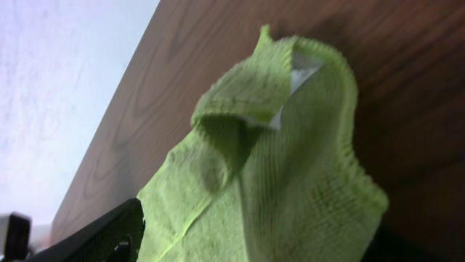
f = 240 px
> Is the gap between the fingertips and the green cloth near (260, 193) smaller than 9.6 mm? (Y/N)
N
